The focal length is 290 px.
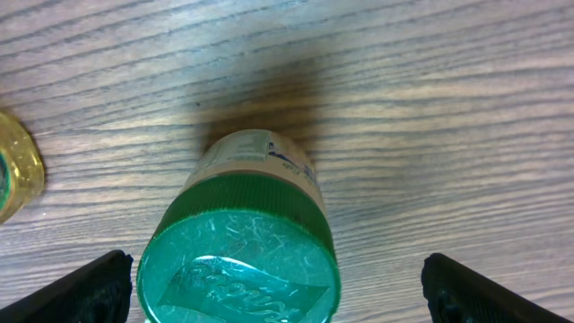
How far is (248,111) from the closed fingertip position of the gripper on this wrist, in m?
0.088

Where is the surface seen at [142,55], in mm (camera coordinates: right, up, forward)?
(-71, 52, 144)

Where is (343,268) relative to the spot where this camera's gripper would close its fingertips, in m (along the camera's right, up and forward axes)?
(0.041, -0.039, 0.101)

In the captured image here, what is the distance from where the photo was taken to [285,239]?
83 mm

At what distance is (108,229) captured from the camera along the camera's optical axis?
18.1cm

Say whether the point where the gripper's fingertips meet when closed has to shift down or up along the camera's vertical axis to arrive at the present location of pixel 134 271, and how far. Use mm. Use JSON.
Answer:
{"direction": "down", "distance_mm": 40}

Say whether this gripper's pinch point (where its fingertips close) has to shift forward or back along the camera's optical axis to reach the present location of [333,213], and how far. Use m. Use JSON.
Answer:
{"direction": "forward", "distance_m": 0.085}

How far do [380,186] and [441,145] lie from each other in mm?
41

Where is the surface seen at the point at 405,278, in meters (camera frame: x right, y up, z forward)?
(0.084, -0.082, 0.200)

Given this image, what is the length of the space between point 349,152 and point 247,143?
6.4cm

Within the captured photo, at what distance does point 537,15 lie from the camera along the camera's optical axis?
0.465 ft

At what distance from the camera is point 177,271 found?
0.277ft

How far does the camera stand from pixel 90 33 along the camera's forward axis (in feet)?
0.458

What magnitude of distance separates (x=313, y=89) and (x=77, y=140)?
13.2 centimetres

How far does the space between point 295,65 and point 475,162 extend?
0.120m

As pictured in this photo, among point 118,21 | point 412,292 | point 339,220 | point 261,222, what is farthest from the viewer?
point 412,292

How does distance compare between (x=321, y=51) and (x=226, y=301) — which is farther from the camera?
(x=321, y=51)

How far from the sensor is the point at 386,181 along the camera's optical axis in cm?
17.3

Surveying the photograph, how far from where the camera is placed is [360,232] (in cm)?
18.6

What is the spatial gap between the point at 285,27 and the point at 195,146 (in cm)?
7.9

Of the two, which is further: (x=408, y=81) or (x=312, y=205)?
(x=408, y=81)

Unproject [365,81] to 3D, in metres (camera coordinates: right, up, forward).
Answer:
(0.042, 0.041, 0.151)

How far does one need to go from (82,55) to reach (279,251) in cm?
14.0

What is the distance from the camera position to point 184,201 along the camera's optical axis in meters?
0.093

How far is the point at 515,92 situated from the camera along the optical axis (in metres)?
0.155

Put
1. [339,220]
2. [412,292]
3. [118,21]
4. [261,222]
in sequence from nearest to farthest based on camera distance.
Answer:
[261,222] < [118,21] < [339,220] < [412,292]

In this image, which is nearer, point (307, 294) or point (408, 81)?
point (307, 294)
